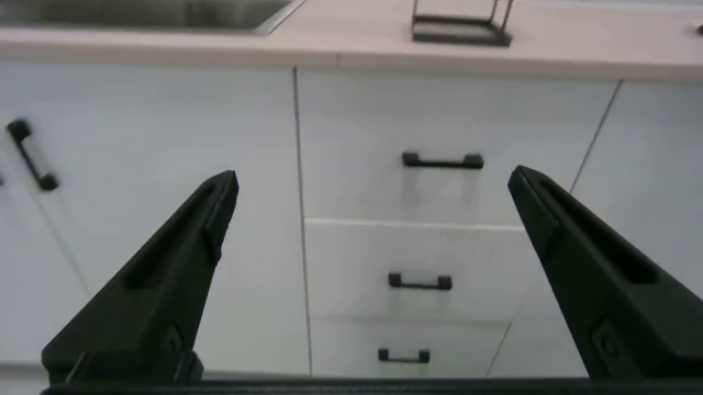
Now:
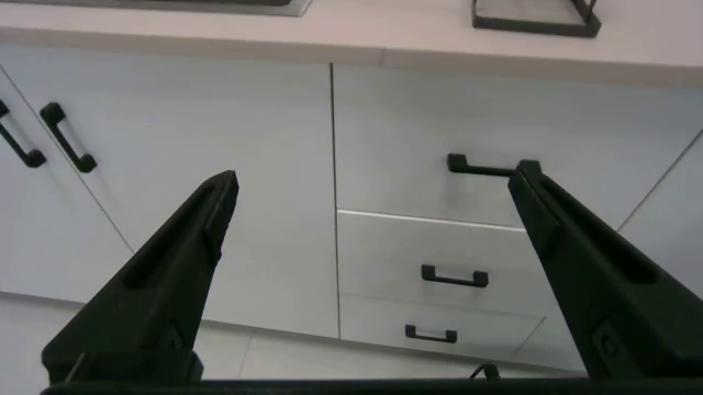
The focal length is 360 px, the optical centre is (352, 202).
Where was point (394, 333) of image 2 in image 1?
[367, 359]
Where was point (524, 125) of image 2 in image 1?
[464, 122]
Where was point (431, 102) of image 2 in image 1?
[383, 104]
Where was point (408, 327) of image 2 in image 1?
[380, 351]
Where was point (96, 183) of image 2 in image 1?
[56, 205]
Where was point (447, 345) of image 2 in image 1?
[421, 366]
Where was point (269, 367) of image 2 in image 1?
out of view
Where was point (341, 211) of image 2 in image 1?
[307, 220]
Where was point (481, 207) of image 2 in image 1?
[437, 205]
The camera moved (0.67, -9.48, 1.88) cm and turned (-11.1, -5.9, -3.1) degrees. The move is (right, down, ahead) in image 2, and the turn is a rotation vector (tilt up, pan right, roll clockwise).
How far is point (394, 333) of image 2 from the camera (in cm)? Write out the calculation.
In image 1: (367, 359)
Lens distortion: small
Without the rotation = (367, 359) rotated by (11.1, 5.9, 3.1) degrees = (396, 284)
Shift in y = 284 - 333 = -49 px
Pixels from centre = 284 - 202 = 82 px
Depth = (focal length · move down - pixels from centre · move ahead) / shift = (360 · (-9.48) - 82 · 1.88) / (-49) = (-3412.8 - 154.16) / (-49) = -3566.96 / (-49) = 72.8 cm
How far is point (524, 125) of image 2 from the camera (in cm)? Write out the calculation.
In image 1: (464, 122)
Lens distortion: small
Without the rotation = (464, 122) rotated by (11.1, 5.9, 3.1) degrees = (522, 48)
Shift in y = 48 - 125 = -77 px
Pixels from centre = 48 - 202 = -154 px
Depth = (focal length · move down - pixels from centre · move ahead) / shift = (360 · (-9.48) - (-154) · 1.88) / (-77) = (-3412.8 - (-289.52)) / (-77) = -3123.28 / (-77) = 40.6 cm
